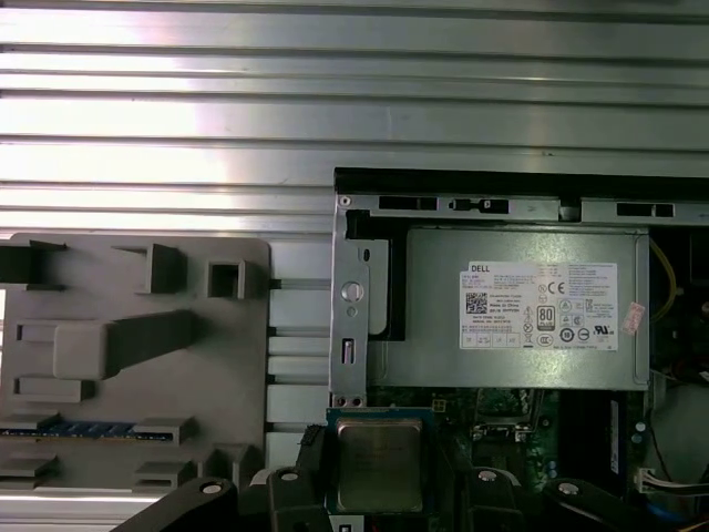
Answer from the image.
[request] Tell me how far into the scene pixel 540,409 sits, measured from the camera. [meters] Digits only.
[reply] 0.347
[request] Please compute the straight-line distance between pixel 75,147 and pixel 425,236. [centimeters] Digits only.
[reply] 33.3
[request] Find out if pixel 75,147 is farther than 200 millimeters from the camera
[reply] yes
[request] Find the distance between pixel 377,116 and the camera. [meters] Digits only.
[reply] 0.376
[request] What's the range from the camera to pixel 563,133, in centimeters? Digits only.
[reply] 37.6
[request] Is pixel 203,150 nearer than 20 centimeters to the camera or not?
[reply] no
